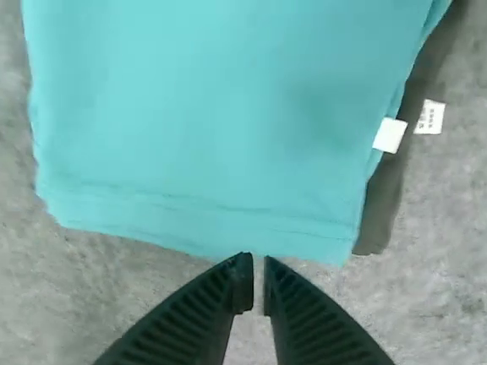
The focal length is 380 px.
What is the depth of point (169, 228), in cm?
16.8
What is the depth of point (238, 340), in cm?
24.1
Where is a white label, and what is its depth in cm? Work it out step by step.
Pixel: (431, 120)
Endpoints: (427, 133), (435, 102)
Apparent size = sqrt((435 - 427)^2 + (133 - 102)^2) = 32 px
Physical size: about 1.5 cm
Depth = focal length * physical size / apparent size = 380 * 1.5 / 32 = 17.8 cm
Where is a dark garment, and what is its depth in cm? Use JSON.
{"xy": [384, 190], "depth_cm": 17.3}
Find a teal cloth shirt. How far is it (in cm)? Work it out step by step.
Pixel: (204, 127)
Endpoints: (34, 131), (375, 131)
Apparent size = 375 - 34 = 341 px
Physical size: about 13.9 cm
Depth = focal length * physical size / apparent size = 380 * 13.9 / 341 = 15.5 cm
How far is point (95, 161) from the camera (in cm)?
16.0
